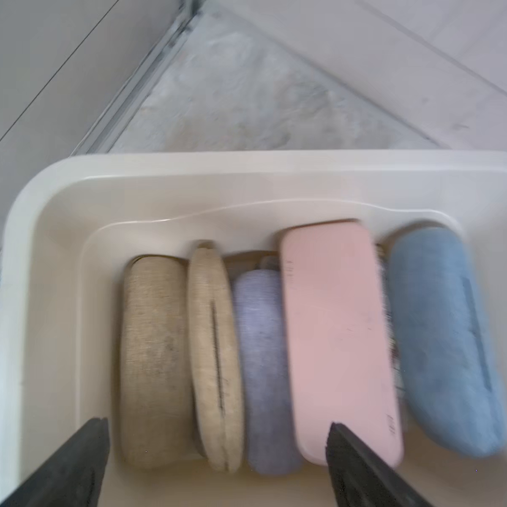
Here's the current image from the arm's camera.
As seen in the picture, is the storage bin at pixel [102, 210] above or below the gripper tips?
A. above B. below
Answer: A.
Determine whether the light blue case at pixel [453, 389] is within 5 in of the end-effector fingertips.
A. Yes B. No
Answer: B.
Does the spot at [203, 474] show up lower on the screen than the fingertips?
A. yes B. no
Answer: A.
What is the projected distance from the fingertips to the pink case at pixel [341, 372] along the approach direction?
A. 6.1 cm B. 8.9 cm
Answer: B.
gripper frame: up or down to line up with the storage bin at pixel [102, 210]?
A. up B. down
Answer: A.
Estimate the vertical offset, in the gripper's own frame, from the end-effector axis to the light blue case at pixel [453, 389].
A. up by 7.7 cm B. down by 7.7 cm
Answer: B.
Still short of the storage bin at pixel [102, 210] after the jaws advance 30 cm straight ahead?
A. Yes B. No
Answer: B.
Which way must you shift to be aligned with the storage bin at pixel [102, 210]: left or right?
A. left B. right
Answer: A.
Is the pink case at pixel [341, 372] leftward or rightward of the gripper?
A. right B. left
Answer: A.
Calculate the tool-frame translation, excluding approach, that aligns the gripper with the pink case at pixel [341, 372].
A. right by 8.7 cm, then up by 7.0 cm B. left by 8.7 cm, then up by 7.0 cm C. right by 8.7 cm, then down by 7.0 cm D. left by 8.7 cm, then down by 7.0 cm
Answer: C.
